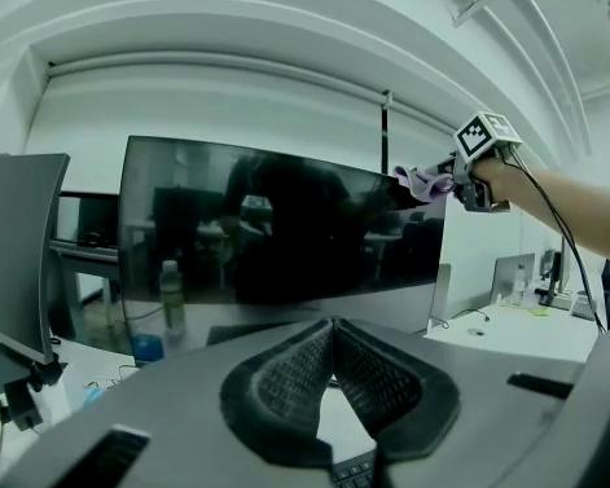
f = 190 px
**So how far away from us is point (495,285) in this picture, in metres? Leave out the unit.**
0.713

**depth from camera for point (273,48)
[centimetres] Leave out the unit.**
56.6

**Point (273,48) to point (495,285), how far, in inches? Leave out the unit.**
58.8

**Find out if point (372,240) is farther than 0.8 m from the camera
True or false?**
False.

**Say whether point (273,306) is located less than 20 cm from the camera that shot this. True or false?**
False.

